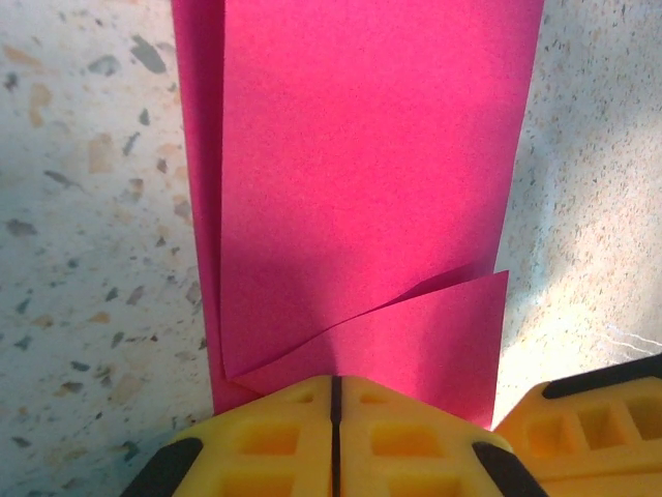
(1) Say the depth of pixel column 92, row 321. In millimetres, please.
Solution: 58 millimetres.
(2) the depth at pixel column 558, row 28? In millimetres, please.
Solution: 129 millimetres.
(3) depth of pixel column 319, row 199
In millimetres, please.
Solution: 79 millimetres.
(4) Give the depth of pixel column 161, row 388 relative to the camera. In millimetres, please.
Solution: 67 millimetres.
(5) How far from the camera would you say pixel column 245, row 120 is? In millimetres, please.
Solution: 66 millimetres.
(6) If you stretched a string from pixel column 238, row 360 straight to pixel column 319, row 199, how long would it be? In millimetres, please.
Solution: 34 millimetres.
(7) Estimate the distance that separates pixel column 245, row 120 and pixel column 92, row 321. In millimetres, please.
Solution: 38 millimetres.
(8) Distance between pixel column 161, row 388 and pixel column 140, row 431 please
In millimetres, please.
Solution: 8 millimetres.
